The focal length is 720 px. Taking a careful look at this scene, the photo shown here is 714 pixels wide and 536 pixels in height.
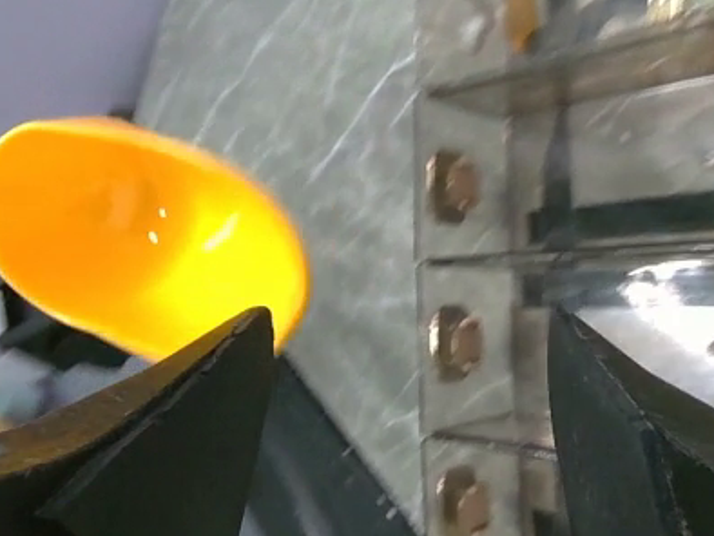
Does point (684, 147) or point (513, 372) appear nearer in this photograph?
point (684, 147)

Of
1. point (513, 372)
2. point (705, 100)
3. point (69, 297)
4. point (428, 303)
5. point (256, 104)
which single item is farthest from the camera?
point (256, 104)

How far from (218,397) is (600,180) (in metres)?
0.263

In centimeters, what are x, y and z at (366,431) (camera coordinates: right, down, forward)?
(0.7, 10.4, 45.9)

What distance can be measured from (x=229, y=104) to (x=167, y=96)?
11.8 centimetres

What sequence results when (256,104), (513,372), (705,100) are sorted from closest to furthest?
(705,100) < (513,372) < (256,104)

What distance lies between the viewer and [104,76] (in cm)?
76.3

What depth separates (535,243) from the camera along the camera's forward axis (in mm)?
360

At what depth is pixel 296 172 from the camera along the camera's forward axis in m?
0.524

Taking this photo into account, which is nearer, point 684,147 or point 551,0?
point 684,147

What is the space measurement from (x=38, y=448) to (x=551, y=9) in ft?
1.110

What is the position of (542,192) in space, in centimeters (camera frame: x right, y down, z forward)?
(9.5, -3.8, 35.5)

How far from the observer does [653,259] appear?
0.309m

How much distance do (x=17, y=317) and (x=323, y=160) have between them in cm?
23.5

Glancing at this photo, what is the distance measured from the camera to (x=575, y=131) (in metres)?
0.340

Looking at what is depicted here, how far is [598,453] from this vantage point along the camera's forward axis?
9.6 centimetres

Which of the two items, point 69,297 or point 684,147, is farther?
point 684,147

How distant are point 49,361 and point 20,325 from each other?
0.032 meters

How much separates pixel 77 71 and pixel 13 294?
317mm

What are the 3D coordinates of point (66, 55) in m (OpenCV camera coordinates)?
(-0.288, -0.213, 0.731)

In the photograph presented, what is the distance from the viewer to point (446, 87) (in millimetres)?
339

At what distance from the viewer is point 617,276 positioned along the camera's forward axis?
0.323 metres

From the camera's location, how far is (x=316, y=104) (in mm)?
507
